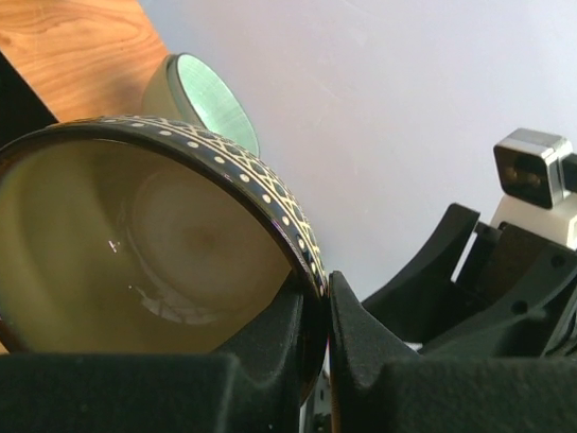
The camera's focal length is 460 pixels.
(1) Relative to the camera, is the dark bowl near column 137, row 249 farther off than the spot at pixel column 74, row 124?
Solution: Yes
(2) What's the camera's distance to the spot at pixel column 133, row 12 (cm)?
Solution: About 52.3 cm.
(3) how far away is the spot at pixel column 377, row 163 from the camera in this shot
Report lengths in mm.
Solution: Roughly 654 mm.
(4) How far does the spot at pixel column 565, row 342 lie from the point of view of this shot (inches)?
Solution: I'd estimate 11.0 in.
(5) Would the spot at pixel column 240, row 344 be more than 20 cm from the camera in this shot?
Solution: No
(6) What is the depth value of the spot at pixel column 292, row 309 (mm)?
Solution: Somewhere near 105 mm.
